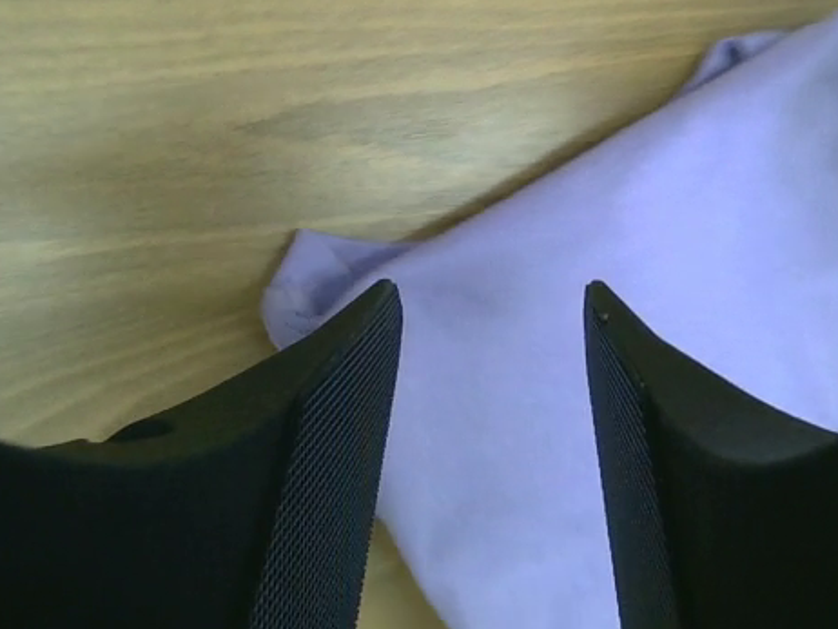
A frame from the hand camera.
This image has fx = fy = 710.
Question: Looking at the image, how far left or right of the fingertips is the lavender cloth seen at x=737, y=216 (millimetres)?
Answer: right: 87

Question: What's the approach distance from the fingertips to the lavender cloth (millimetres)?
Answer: 82

